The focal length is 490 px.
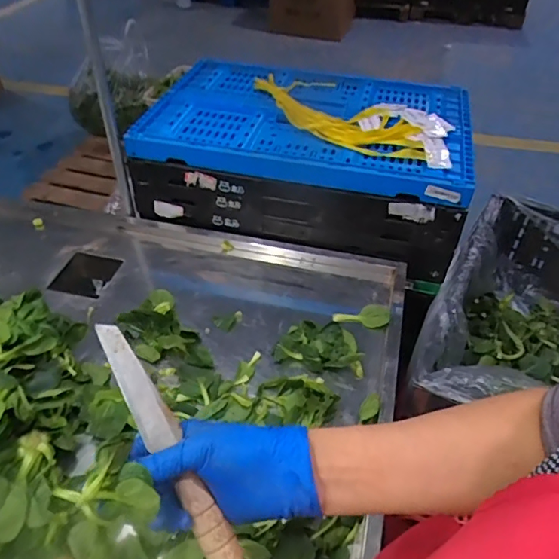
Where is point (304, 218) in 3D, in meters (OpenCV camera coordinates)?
(0.043, -0.105, 0.835)

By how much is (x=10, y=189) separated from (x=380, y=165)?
1966 mm

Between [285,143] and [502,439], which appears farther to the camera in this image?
[285,143]

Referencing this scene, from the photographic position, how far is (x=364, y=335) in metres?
0.754

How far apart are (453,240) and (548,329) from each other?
313mm

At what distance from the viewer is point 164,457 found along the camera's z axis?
0.346 meters

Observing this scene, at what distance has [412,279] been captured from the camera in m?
0.857

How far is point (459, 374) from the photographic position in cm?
69.3

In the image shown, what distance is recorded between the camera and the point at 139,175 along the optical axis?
0.855 meters

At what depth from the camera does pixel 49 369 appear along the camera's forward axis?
2.025 feet

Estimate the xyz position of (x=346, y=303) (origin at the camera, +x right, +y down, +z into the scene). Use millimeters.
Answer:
(127, 46, 930)

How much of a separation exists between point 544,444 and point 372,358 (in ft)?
1.229

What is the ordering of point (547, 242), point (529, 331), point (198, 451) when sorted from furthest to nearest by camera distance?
point (547, 242) > point (529, 331) > point (198, 451)

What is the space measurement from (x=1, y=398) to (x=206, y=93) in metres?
0.654

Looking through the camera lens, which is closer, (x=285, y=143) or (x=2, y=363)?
(x=2, y=363)

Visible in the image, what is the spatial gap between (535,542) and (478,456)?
0.507 ft

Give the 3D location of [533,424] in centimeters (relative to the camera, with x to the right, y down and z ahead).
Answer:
(19.0, 10.8, 36.5)

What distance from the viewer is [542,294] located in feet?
3.537

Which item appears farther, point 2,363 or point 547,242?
point 547,242

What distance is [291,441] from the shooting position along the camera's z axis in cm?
35.4

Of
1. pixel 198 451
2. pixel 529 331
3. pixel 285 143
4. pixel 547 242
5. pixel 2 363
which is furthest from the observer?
pixel 547 242

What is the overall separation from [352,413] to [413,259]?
0.308 metres

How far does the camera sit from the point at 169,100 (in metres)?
0.917
